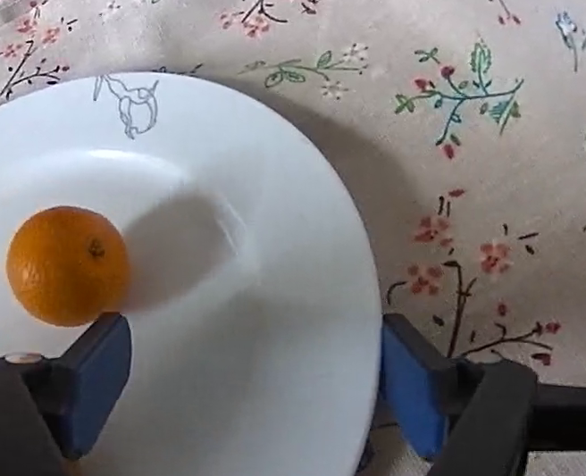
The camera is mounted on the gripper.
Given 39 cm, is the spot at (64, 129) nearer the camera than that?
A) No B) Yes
B
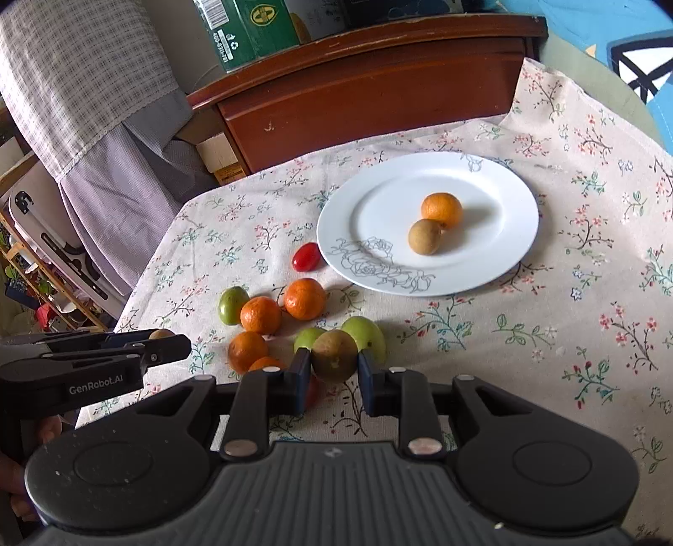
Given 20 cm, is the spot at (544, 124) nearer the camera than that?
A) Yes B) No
B
